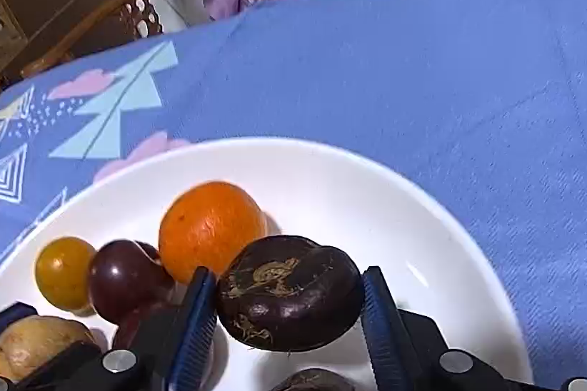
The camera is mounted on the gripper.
Reply with right or left: which side of the plate at [328, 194] is the orange at [213, 220] on in the image? -> Left
In the camera's frame, what displacement brings the dark purple-brown fruit at [288, 294] to where the plate at [328, 194] is? Give left/right, up/down and forward/back. Round it. -> 2 cm right; 2 cm up; 8 cm forward
Tell me whether the dark purple-brown fruit at [288, 294] has to head closer to the camera or farther from the camera to reach the orange at [213, 220]. -> Farther
The orange at [213, 220] remains still. In the picture, must the dark purple-brown fruit at [288, 294] travel down or up to get to it? -> Up
